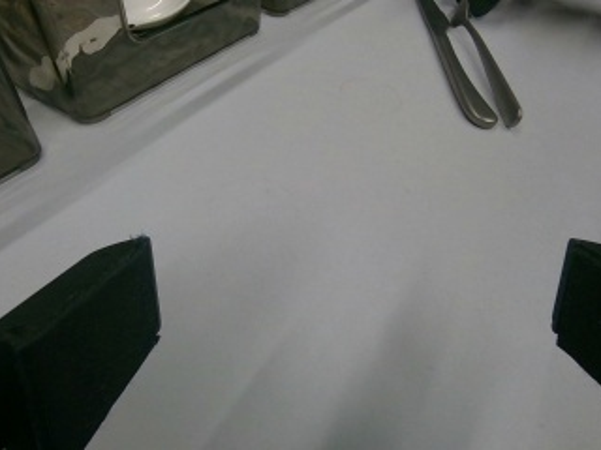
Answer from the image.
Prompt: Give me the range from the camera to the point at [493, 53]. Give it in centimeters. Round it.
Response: 31 centimeters or so.

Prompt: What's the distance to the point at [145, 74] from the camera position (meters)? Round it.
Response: 0.22 meters, roughly.

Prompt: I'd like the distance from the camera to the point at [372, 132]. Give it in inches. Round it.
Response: Approximately 9 inches.

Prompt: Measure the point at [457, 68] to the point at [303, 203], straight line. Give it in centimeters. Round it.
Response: They're about 17 centimeters apart.

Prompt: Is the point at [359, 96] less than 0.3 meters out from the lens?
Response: yes

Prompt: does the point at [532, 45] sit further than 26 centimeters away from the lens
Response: yes

